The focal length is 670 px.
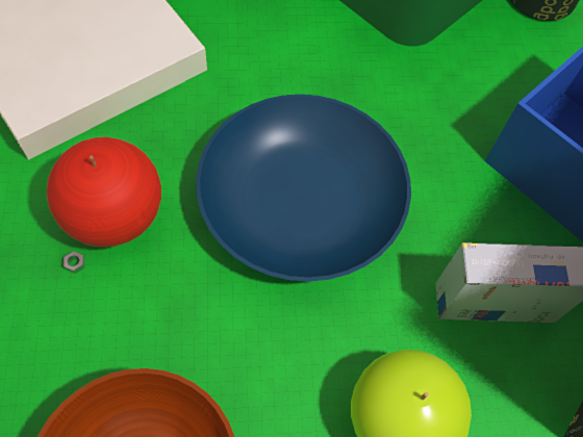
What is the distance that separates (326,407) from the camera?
44.3cm

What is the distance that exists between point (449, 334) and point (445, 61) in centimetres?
24.9

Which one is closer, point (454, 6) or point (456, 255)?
point (456, 255)

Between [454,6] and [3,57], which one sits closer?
[3,57]

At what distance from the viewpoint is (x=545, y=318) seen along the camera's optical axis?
1.543 ft

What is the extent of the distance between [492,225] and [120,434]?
308mm

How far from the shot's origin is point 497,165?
1.739ft

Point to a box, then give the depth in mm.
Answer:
[515,282], 412 mm

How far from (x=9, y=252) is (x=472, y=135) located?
14.60 inches

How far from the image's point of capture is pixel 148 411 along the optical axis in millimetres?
426

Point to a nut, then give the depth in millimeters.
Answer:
[70, 259], 478 millimeters

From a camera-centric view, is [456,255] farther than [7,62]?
No

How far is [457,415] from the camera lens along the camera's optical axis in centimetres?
38.4

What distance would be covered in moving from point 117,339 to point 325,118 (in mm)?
229

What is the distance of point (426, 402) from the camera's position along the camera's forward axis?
38.1 cm

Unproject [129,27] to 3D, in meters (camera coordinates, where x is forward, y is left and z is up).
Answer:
(0.546, 0.133, 0.157)

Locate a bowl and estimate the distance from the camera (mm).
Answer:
(303, 187), 514 mm

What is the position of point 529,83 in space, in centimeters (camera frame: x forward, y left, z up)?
(57.8, -20.8, 11.8)

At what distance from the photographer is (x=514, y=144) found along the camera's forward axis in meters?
0.498

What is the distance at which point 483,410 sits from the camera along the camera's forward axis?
44.7 cm
